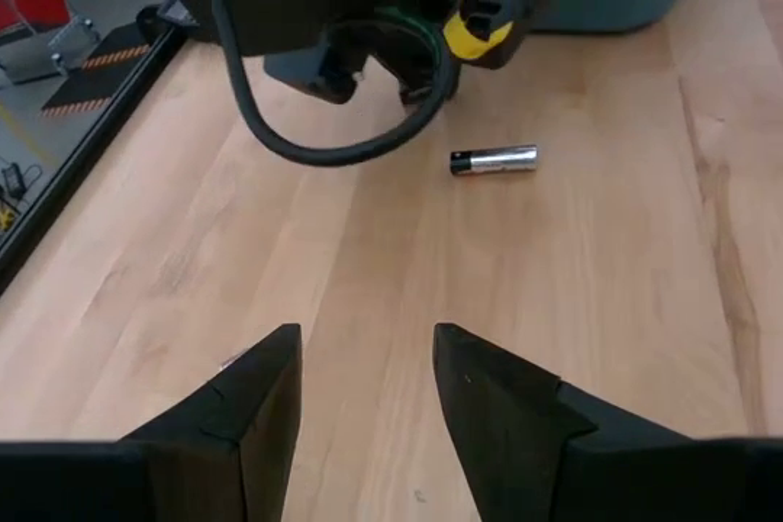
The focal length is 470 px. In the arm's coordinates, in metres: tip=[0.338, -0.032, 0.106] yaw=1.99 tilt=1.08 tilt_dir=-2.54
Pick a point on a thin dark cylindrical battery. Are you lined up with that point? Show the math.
Thin dark cylindrical battery: pixel (509, 158)
Going straight down, the gripper lands at: (446, 481)
Offset right in the picture ~ 0.065 m
Offset up in the picture ~ 0.166 m
Picture right, in the arm's axes = (cos(yaw), sin(yaw)) = (cos(1.99), sin(1.99)) = (-0.407, 0.913)
Picture up, in the arm's axes = (-sin(yaw), cos(yaw)) = (-0.913, -0.407)
Move = offset right * picture right + offset up * picture up = 0.065 * (-0.407, 0.913) + 0.166 * (-0.913, -0.407) = (-0.178, -0.008) m
Target = tip + move = (0.338, -0.032) + (-0.178, -0.008) = (0.160, -0.040) m
Distance to move = sqrt((-0.178)**2 + (-0.008)**2) = 0.178 m
Lined up (within 0.02 m)? 0.178 >= 0.02, so no
